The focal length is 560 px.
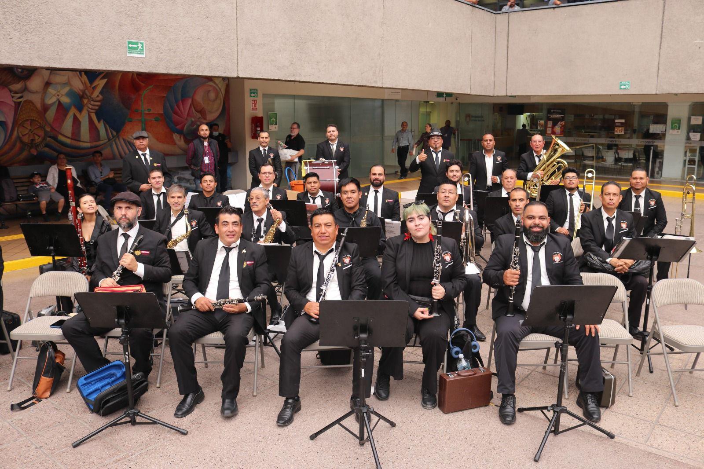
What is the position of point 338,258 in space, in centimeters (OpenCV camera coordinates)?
(-12, 21, 483)

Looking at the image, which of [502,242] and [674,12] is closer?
[502,242]

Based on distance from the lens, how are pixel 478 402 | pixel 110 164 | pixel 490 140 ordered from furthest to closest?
pixel 110 164, pixel 490 140, pixel 478 402

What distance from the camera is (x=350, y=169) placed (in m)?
17.4

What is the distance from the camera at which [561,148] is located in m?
8.70

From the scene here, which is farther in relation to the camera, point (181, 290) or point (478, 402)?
point (181, 290)

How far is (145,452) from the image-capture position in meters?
4.01

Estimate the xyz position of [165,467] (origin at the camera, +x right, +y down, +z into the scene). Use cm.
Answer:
(-128, 160, 383)

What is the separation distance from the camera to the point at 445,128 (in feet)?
57.5

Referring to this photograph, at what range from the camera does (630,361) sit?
4949 millimetres

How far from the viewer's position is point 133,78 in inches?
496

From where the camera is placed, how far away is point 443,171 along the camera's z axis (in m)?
9.28

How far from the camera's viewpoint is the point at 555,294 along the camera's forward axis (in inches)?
158

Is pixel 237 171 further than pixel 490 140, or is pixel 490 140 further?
pixel 237 171

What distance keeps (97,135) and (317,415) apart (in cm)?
1009

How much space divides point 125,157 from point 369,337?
5.85 m

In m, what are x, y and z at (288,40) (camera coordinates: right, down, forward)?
(-1.11, -3.41, 9.80)

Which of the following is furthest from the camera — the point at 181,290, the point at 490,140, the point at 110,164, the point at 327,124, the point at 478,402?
the point at 327,124

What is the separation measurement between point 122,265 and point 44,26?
408cm

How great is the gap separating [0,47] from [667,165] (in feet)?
56.7

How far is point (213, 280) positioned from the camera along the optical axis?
4.94 meters

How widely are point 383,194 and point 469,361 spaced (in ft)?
10.6

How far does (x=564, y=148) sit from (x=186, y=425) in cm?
687
